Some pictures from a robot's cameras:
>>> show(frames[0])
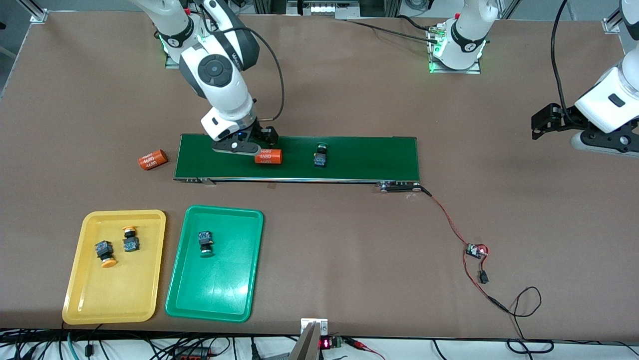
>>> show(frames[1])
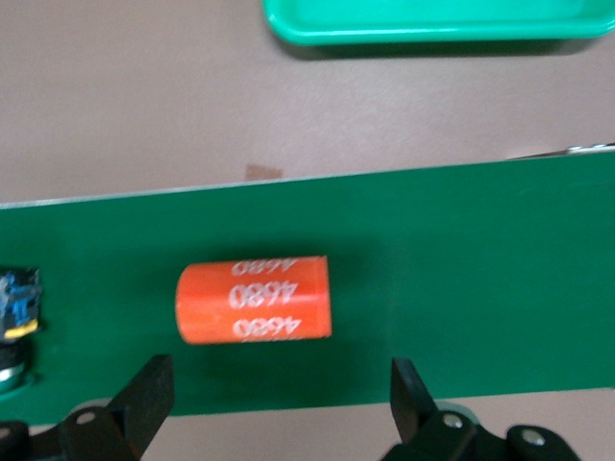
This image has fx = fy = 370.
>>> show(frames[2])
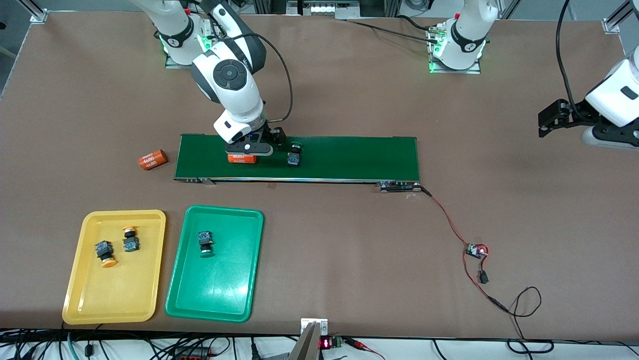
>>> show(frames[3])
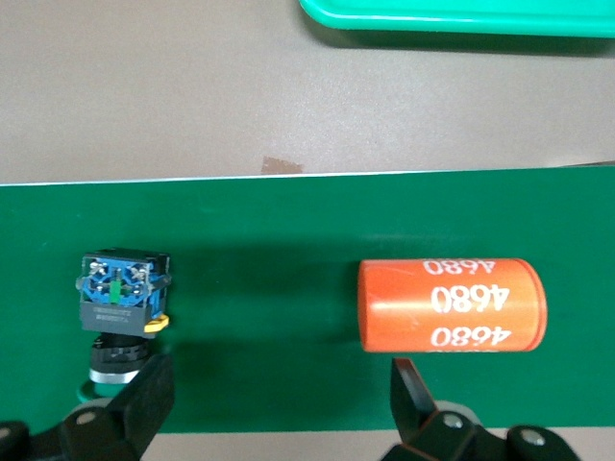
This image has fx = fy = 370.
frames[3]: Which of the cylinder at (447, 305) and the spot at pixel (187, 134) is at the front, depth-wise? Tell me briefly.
The cylinder at (447, 305) is in front.
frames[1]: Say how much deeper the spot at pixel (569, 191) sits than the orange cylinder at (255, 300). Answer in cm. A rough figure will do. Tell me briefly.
Roughly 4 cm farther from the camera.
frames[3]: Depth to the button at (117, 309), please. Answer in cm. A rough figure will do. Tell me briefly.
Depth: 19 cm.
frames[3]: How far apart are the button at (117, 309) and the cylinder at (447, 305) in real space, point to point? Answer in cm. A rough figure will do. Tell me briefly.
It comes to 16 cm.
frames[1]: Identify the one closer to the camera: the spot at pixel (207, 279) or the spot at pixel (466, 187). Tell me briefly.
The spot at pixel (207, 279) is closest.
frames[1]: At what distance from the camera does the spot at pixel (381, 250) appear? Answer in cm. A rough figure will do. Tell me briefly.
Around 23 cm.
